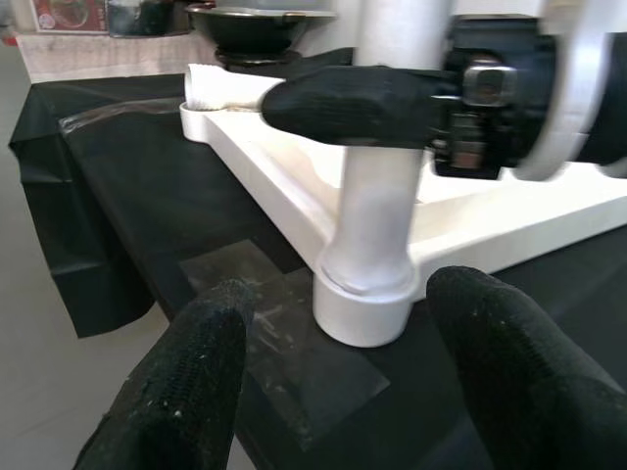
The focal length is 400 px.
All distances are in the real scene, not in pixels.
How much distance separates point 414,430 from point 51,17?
4.172 feet

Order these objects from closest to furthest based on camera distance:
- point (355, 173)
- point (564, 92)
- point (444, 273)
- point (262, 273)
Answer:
point (444, 273), point (564, 92), point (355, 173), point (262, 273)

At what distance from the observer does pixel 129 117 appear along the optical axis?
46.7cm

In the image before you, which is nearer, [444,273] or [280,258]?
[444,273]

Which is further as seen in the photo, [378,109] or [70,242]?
[70,242]

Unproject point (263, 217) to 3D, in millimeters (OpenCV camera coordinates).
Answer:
(-43, -15, 320)

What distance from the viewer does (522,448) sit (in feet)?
0.211

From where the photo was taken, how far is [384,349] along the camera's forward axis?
22.3 centimetres

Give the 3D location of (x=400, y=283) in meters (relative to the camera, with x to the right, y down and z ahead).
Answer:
(0.043, 0.024, 0.206)

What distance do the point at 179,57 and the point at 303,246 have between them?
115.9 centimetres

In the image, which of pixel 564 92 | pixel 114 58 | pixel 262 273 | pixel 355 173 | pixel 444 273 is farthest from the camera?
pixel 114 58

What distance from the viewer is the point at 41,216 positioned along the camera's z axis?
0.705m

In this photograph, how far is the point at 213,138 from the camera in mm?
411

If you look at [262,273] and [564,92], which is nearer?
[564,92]

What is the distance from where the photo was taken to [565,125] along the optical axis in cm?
12.6

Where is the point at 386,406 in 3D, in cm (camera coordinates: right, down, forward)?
(3.4, 8.3, 19.4)

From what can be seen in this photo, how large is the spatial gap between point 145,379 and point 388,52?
13.2 centimetres

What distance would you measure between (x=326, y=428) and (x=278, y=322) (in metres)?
0.067

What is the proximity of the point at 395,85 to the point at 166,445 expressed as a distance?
120 mm

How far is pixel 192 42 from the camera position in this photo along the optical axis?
1.213 meters

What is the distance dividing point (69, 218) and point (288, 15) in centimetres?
69.9

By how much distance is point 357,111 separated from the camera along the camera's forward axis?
13.4 cm

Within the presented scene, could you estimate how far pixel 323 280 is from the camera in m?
0.213
